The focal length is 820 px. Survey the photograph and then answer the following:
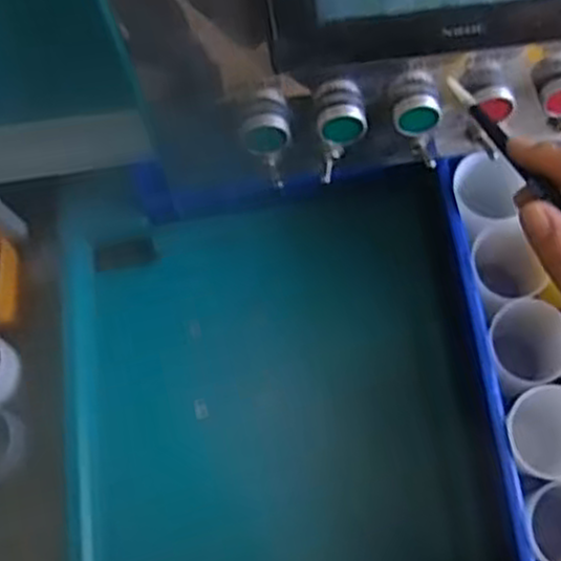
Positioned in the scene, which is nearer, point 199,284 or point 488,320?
point 488,320

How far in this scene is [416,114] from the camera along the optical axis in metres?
0.462

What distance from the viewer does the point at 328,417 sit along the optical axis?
70.7cm

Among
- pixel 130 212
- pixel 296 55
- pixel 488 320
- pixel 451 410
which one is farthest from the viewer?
pixel 130 212

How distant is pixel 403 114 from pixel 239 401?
1.122 ft

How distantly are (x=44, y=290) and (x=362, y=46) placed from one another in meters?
0.484

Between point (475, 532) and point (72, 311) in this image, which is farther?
point (72, 311)

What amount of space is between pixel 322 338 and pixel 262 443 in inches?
3.90

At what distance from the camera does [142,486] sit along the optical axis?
69.8cm

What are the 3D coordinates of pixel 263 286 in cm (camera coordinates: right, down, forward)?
(-1.4, 0.5, 74.2)

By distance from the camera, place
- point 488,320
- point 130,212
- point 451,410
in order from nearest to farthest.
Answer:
point 488,320, point 451,410, point 130,212

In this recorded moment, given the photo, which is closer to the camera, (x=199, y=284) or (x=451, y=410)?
(x=451, y=410)

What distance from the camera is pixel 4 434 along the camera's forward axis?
68.8 cm

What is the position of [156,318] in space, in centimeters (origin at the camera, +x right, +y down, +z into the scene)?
(-10.5, 3.1, 74.0)

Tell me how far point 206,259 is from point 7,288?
0.164 meters

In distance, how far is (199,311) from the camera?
0.743 m

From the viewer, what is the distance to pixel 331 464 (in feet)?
2.279

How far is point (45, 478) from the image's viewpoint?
75.6 centimetres

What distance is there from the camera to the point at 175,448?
71.0cm

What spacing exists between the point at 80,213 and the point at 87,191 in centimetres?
2.0

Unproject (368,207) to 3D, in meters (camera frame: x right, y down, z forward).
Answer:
(0.079, -0.066, 0.728)

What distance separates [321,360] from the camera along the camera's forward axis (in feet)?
2.360

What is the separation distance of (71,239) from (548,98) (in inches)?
17.41
